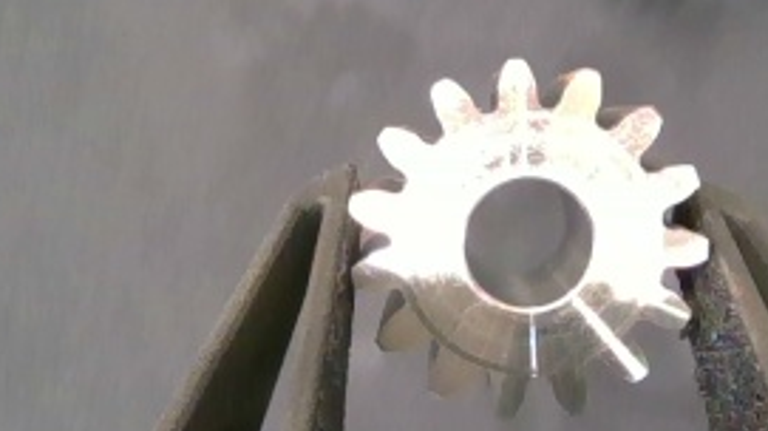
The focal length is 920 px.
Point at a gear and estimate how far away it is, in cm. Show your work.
Position in the image: (517, 310)
Endpoints: (514, 60), (541, 376)
Apparent size = sqrt((541 - 514)^2 + (376 - 60)^2) = 317 px
Real size: about 3.6 cm
Depth = focal length * real size / apparent size = 920 * 3.6 / 317 = 10.4 cm
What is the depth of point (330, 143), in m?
0.24
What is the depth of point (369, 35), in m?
0.24
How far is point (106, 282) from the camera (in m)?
0.24
